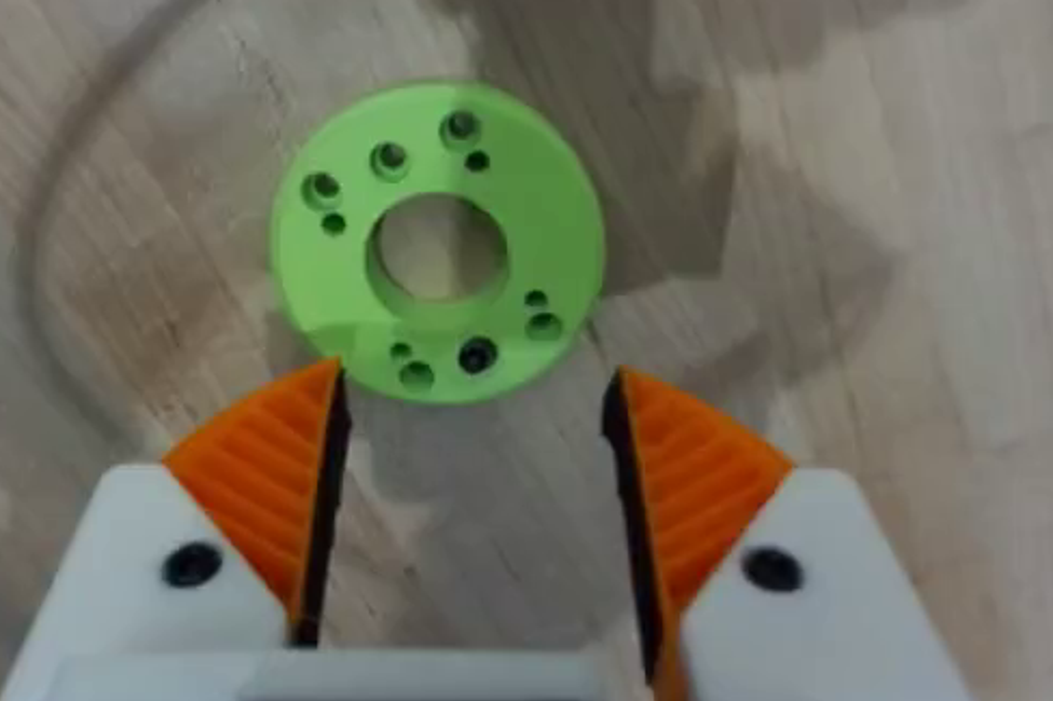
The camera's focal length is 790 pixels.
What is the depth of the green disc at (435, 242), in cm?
20.5
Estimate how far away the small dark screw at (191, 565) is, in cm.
14.1
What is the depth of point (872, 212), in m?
0.221
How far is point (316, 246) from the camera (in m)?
0.206
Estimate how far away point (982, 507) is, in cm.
26.6
